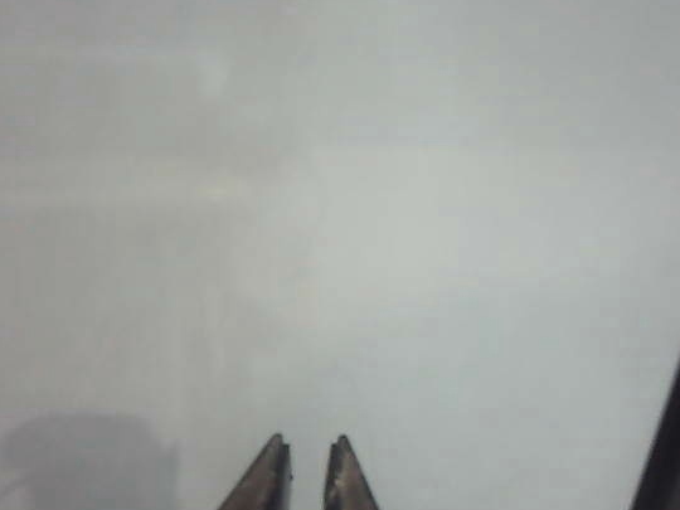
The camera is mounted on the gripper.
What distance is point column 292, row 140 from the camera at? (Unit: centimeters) 31.1 centimeters.
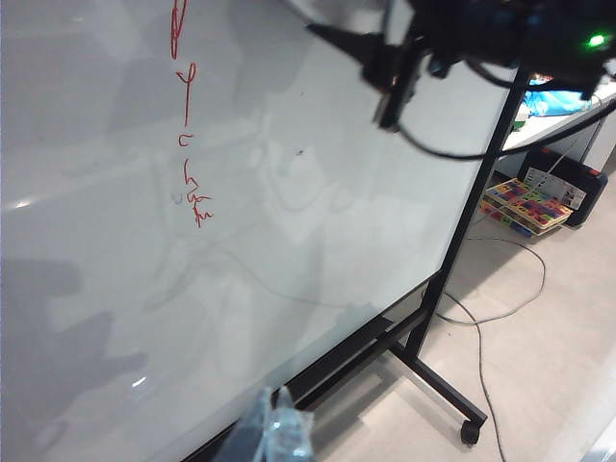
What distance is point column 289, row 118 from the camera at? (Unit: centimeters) 45.6 centimeters.
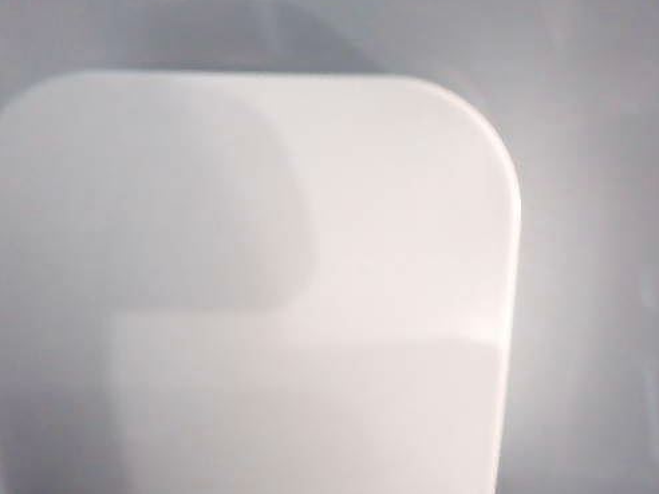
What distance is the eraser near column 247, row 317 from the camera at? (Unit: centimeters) 6.9 centimeters.
